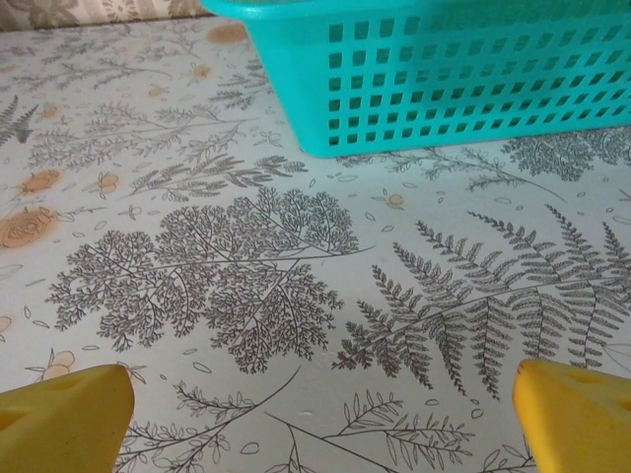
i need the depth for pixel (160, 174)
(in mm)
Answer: 238 millimeters
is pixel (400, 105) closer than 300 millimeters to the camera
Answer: yes
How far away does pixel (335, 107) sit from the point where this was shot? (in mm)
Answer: 197 millimeters
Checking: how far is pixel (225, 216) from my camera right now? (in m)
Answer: 0.215 meters
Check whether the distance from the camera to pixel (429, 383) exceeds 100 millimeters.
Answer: yes
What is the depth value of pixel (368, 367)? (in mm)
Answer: 159 millimeters
